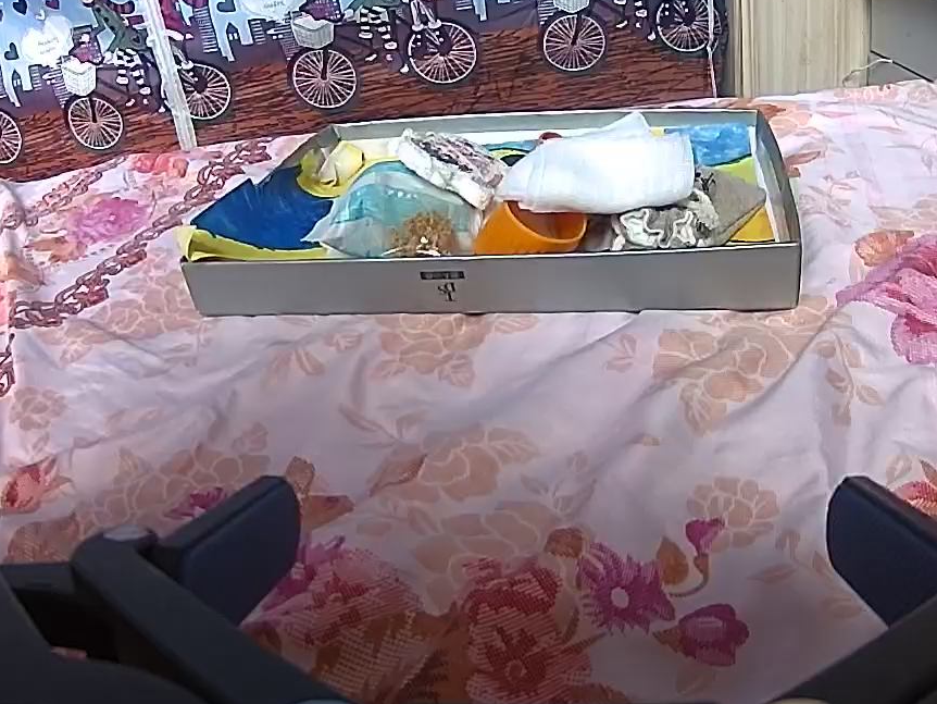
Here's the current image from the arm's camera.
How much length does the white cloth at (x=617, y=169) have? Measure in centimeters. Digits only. 10.8
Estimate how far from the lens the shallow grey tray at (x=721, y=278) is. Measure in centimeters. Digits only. 43.7
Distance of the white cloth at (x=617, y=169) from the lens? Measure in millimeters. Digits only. 456
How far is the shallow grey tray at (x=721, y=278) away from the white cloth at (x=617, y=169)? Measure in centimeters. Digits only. 8.3
